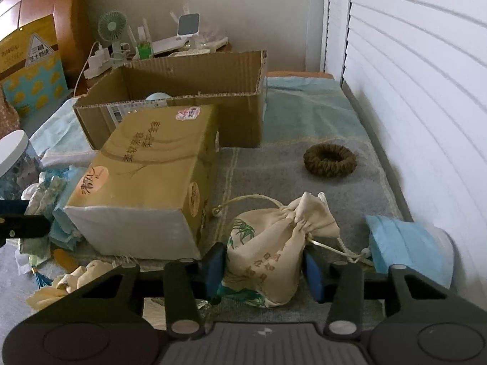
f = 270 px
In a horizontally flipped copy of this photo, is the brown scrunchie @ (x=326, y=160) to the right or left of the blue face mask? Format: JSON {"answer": "right"}
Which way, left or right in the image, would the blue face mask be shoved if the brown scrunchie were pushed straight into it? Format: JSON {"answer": "right"}
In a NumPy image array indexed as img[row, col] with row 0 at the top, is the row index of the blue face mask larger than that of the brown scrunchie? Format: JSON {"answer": "yes"}
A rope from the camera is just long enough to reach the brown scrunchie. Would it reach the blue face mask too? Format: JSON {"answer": "yes"}
